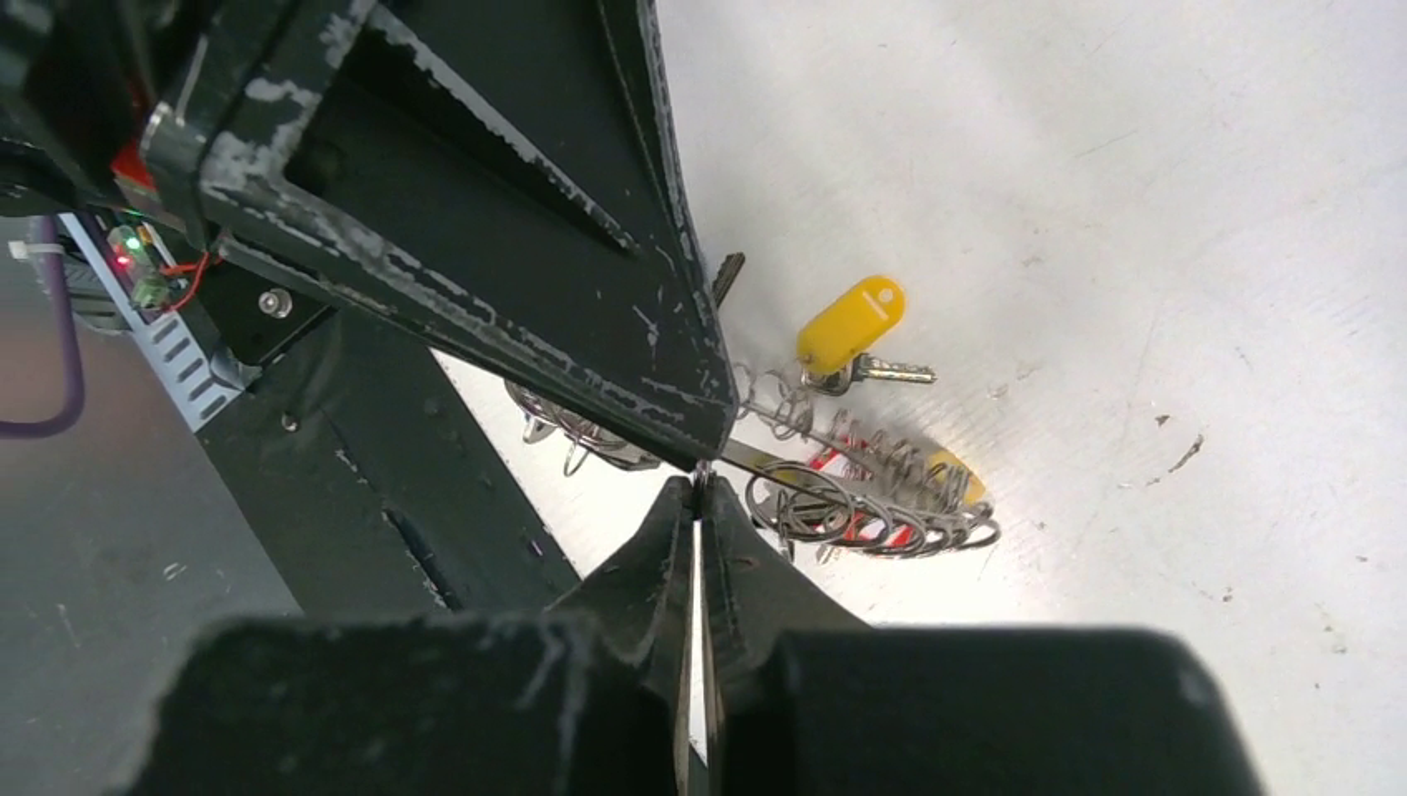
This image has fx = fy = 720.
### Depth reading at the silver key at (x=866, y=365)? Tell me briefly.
28.9 centimetres.

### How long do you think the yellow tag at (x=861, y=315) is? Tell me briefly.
It's 4.9 centimetres long.

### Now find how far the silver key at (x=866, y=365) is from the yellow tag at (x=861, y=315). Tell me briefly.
Roughly 2.0 centimetres in a straight line.

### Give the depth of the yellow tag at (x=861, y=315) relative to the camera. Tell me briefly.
Around 28.7 centimetres.

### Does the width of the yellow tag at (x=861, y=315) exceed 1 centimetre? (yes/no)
Yes

